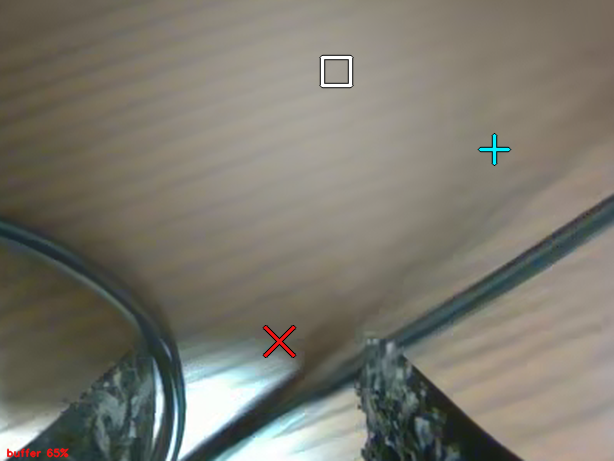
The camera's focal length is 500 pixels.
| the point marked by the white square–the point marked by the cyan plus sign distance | 4 cm |
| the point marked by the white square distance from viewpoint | 9 cm |
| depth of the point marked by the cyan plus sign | 11 cm |
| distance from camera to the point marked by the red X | 10 cm |
